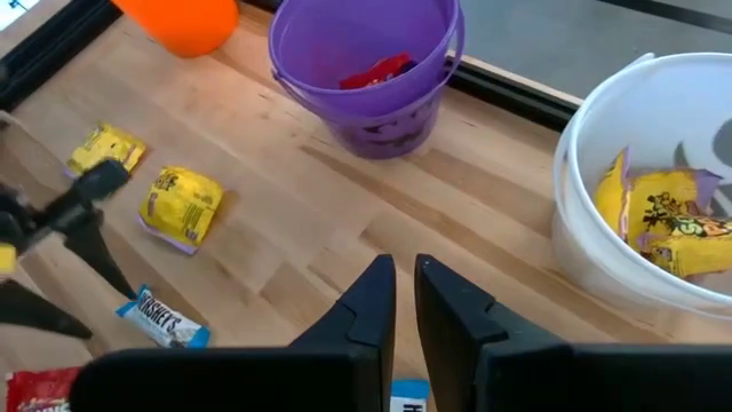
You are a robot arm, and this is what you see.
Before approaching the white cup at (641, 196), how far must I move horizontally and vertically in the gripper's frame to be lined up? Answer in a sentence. To line the gripper up with the white cup at (641, 196) in its own frame, it should move 17.5 centimeters to the right and 2.8 centimeters down.
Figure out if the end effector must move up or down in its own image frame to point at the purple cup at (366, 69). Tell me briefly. In the picture, up.
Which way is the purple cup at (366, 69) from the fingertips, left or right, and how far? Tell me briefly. Best guess: 1.8 centimeters to the left.
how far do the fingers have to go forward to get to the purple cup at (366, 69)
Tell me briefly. Something like 31.4 centimeters.
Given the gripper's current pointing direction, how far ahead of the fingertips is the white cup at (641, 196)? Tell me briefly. 14.7 centimeters or so.
